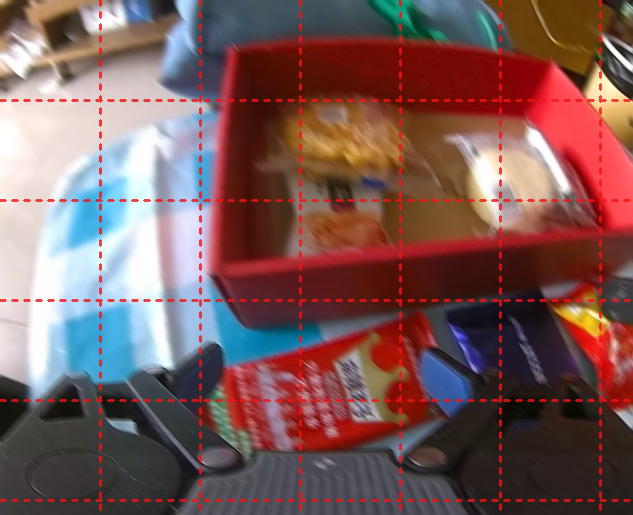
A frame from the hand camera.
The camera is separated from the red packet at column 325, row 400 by sixteen centimetres.
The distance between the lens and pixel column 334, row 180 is twenty-one centimetres.
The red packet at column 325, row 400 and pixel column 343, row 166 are twelve centimetres apart.
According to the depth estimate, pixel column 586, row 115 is twenty-one centimetres from the camera.
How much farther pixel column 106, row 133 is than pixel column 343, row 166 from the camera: forty-seven centimetres.
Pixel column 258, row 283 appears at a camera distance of fourteen centimetres.
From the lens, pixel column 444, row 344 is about eighteen centimetres away.
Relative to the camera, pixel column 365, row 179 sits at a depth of nineteen centimetres.
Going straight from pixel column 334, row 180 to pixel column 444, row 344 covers twelve centimetres.
